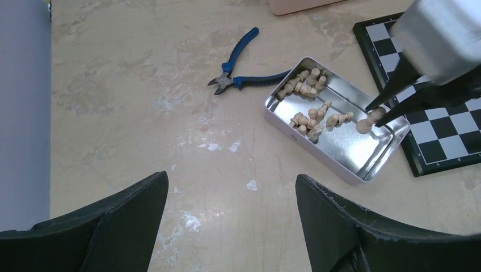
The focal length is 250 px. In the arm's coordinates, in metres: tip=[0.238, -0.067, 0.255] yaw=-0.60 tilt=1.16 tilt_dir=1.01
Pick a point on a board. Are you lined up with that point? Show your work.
Board: at (441, 143)
Where the gripper would land, going straight down: (253, 202)
Offset right in the picture ≈ 0.291 m
Offset up in the picture ≈ 0.086 m
Picture right, in the arm's axes = (cos(yaw), sin(yaw)) = (cos(-0.60), sin(-0.60)) = (0.825, -0.565)
Picture up, in the arm's axes = (-sin(yaw), cos(yaw)) = (0.565, 0.825)
Move = offset right × picture right + offset up × picture up = 0.291 × (0.825, -0.565) + 0.086 × (0.565, 0.825) = (0.289, -0.093) m
Target = tip + move = (0.238, -0.067) + (0.289, -0.093) = (0.527, -0.160) m
Length of the move = √(0.289² + (-0.093)²) = 0.304 m
Lined up (within 0.02 m)? 0.304 ≥ 0.02, so no
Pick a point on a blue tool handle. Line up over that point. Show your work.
Blue tool handle: at (227, 65)
Where the gripper would land, going straight down: (253, 202)
Offset right in the picture ≈ -0.041 m
Offset up in the picture ≈ 0.232 m
Picture right, in the arm's axes = (cos(yaw), sin(yaw)) = (cos(-0.60), sin(-0.60)) = (0.825, -0.565)
Picture up, in the arm's axes = (-sin(yaw), cos(yaw)) = (0.565, 0.825)
Move = offset right × picture right + offset up × picture up = -0.041 × (0.825, -0.565) + 0.232 × (0.565, 0.825) = (0.097, 0.215) m
Target = tip + move = (0.238, -0.067) + (0.097, 0.215) = (0.335, 0.148) m
Length of the move = √(0.097² + 0.215²) = 0.236 m
Lined up already (within 0.02 m)? 0.236 ≥ 0.02, so no
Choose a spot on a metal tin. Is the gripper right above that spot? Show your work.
Metal tin: at (354, 153)
Where the gripper would land, going straight down: (253, 202)
Offset right in the picture ≈ 0.164 m
Offset up in the picture ≈ 0.076 m
Picture right, in the arm's axes = (cos(yaw), sin(yaw)) = (cos(-0.60), sin(-0.60)) = (0.825, -0.565)
Picture up, in the arm's axes = (-sin(yaw), cos(yaw)) = (0.565, 0.825)
Move = offset right × picture right + offset up × picture up = 0.164 × (0.825, -0.565) + 0.076 × (0.565, 0.825) = (0.178, -0.030) m
Target = tip + move = (0.238, -0.067) + (0.178, -0.030) = (0.416, -0.097) m
Length of the move = √(0.178² + (-0.030)²) = 0.181 m
Lined up (within 0.02 m)? 0.181 ≥ 0.02, so no
